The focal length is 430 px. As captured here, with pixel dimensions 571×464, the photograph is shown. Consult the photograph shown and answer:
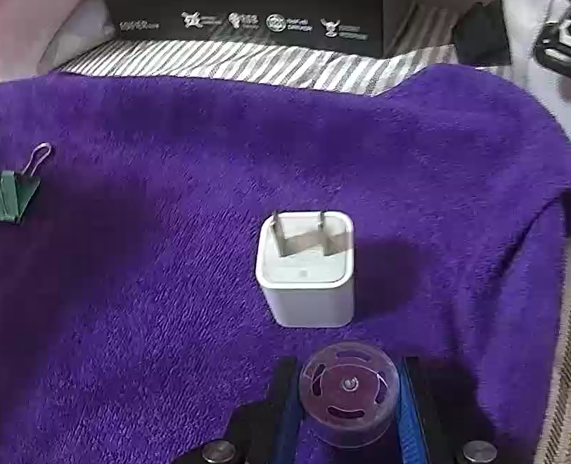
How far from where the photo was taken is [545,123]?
0.118 metres

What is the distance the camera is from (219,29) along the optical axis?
0.852 feet

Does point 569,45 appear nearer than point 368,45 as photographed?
Yes

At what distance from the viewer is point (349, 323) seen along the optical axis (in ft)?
0.450

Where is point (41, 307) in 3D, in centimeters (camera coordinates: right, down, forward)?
(-10.8, 3.0, 16.6)

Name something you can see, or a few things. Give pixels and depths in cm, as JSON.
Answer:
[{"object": "spool", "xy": [349, 392], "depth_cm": 10.6}, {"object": "binder clip", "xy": [7, 197], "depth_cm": 19.6}, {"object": "charger", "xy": [306, 271], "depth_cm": 12.0}, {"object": "towel", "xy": [144, 289], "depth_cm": 16.1}]

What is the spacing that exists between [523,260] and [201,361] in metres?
0.107

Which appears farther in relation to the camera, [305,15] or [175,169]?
[305,15]

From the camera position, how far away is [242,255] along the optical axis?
161 millimetres

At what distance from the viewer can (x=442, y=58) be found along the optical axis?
0.225 meters

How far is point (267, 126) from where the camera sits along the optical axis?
0.170 metres

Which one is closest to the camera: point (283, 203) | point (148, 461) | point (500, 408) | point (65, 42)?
point (500, 408)

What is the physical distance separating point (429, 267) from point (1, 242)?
20.9cm

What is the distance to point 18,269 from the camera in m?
0.181

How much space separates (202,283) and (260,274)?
0.043 m

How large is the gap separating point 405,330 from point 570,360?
6.0 cm

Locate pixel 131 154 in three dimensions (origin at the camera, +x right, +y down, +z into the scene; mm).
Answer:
(-77, -39, 204)

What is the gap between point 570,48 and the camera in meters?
0.098
